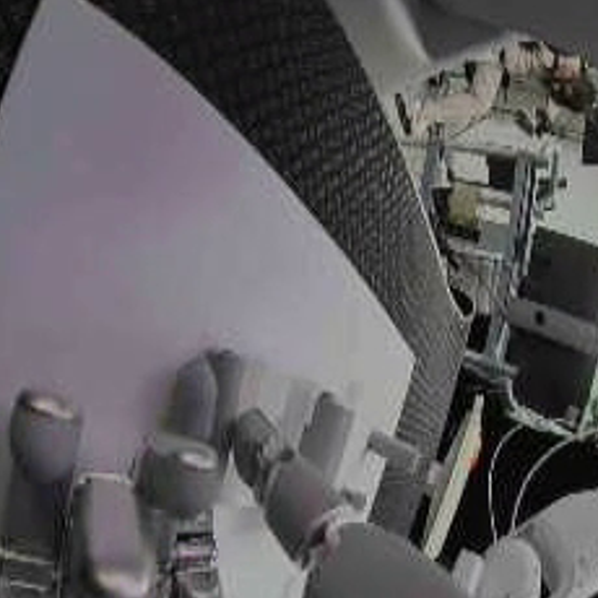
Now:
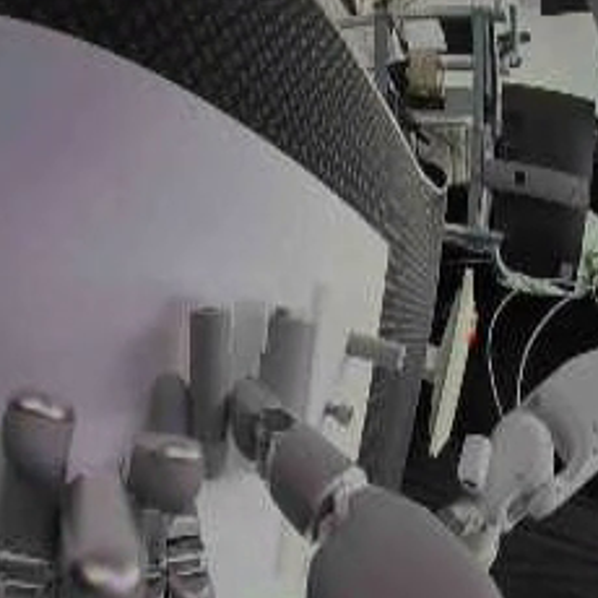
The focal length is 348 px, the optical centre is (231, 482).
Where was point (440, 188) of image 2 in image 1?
[465, 315]
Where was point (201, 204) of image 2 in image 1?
[268, 272]
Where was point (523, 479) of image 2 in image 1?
out of view
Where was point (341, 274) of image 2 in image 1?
[369, 371]
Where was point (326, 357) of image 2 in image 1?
[345, 443]
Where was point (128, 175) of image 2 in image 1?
[217, 227]
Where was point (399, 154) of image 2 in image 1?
[433, 272]
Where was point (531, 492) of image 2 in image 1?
out of view
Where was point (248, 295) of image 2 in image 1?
[291, 365]
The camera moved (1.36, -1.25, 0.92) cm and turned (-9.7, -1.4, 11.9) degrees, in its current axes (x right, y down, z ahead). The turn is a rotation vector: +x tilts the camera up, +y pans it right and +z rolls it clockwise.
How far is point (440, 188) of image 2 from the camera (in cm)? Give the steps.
Same point in image 1: (465, 315)
Lens distortion: too large to triangulate
Depth ≈ 40.9 cm
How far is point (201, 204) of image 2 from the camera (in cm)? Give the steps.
Same point in image 1: (268, 272)
Lens distortion: too large to triangulate
Depth ≈ 12.2 cm
